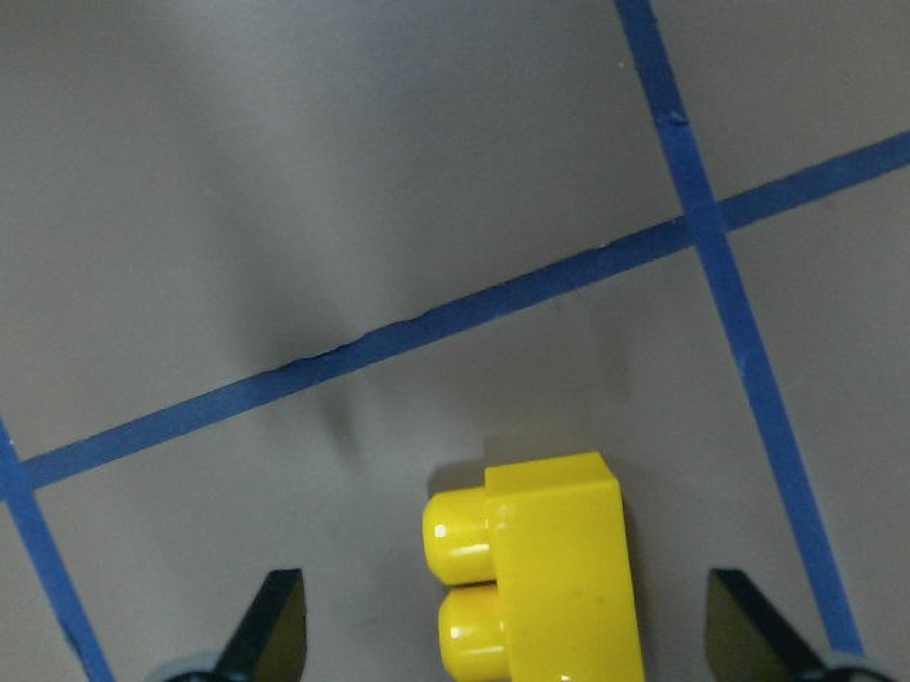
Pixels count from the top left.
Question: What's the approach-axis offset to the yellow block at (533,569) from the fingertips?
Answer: Roughly 2.7 cm.

